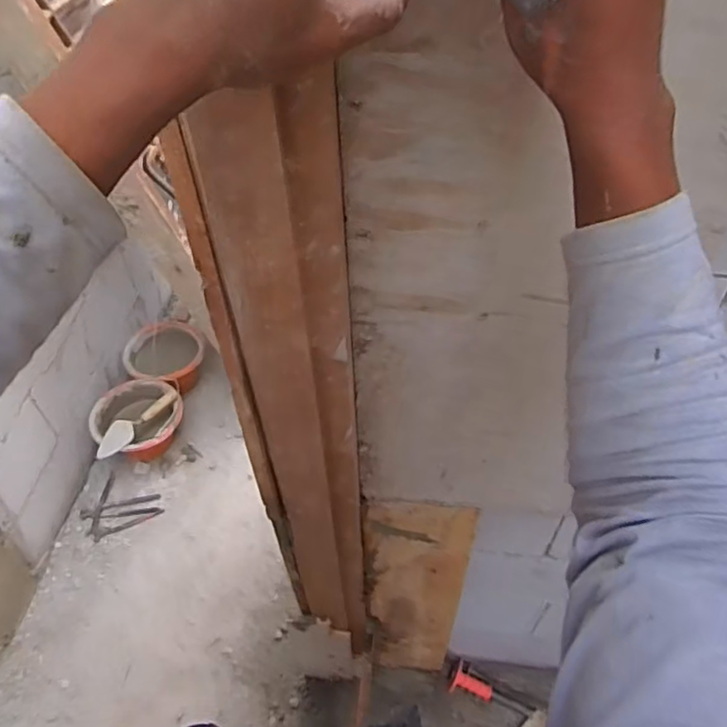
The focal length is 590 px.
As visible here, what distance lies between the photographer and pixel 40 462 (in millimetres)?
1545

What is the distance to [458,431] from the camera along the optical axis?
0.726 metres

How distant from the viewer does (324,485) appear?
0.764m

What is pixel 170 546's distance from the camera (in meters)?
1.638

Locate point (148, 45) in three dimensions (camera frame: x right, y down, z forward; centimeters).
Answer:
(-9.6, -14.2, 26.5)

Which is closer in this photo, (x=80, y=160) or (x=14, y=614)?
(x=80, y=160)

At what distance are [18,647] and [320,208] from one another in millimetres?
1502

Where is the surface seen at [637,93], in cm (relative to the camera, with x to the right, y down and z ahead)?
(12.4, -12.3, 26.9)

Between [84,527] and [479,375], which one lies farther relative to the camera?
[84,527]

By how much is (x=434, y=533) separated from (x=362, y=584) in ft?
0.695

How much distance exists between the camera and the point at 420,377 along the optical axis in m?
0.667

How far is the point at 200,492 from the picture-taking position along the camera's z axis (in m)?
1.709

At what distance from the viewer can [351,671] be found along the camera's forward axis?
51.11 inches

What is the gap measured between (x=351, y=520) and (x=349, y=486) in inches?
3.62

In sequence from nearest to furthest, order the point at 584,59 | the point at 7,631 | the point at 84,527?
the point at 584,59 → the point at 7,631 → the point at 84,527

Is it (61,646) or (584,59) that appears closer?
(584,59)

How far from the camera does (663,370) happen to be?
30.3 centimetres

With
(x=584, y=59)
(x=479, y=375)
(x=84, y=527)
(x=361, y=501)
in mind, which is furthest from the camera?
(x=84, y=527)

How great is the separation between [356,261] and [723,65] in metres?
0.309

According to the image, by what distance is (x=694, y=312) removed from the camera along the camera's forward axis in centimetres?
29.9

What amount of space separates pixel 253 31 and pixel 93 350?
1.661m

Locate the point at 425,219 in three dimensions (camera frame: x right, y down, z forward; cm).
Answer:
(5.3, -12.4, 51.3)

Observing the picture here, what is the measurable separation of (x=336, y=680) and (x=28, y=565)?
83.5 centimetres
